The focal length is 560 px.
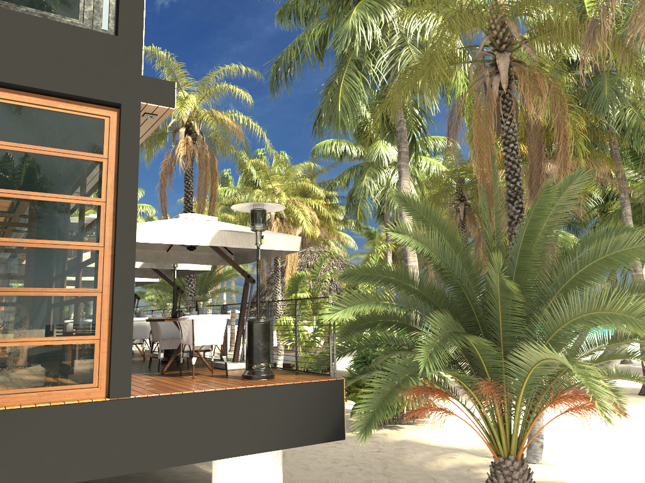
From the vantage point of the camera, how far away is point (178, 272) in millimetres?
12427

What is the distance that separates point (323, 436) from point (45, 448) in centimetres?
293

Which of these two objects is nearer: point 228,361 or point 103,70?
point 103,70

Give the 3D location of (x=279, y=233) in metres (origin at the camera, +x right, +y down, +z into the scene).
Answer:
(-0.60, 0.04, 7.95)

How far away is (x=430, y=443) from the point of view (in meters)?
10.9

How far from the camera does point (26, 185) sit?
5.23 m

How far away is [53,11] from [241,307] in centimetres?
474

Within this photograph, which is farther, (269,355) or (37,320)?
(269,355)

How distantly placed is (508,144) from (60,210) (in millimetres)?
7735

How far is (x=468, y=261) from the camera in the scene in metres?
7.92

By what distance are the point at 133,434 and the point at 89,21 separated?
4.18m

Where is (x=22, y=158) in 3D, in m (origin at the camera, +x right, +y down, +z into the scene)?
(-2.82, -0.68, 5.25)

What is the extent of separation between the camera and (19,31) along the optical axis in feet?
17.4

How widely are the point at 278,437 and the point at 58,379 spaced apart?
2368 millimetres

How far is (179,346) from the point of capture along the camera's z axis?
7.91 m

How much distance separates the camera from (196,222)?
780 cm

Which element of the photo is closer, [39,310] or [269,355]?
[39,310]

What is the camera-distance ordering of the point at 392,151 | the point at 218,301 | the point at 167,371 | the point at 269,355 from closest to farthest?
the point at 269,355 < the point at 167,371 < the point at 218,301 < the point at 392,151

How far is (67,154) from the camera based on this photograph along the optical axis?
215 inches

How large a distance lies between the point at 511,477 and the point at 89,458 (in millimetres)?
5170

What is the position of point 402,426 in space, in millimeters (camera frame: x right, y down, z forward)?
(1866, 4559, 12980)

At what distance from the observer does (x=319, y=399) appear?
6.51 metres

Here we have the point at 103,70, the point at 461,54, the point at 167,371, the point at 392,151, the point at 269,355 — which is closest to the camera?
the point at 103,70
